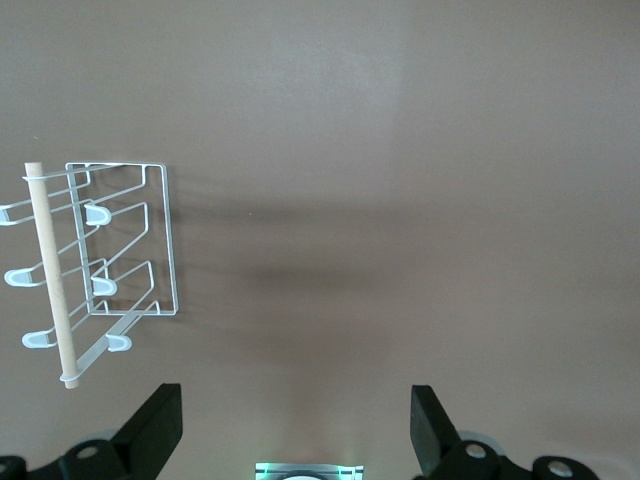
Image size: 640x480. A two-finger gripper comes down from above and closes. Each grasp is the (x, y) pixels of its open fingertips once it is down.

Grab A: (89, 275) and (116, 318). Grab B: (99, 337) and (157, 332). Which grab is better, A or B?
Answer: B

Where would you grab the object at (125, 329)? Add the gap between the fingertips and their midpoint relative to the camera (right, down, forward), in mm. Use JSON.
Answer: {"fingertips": [[104, 311], [130, 352]], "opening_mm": 61, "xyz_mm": [-254, 109, 476]}

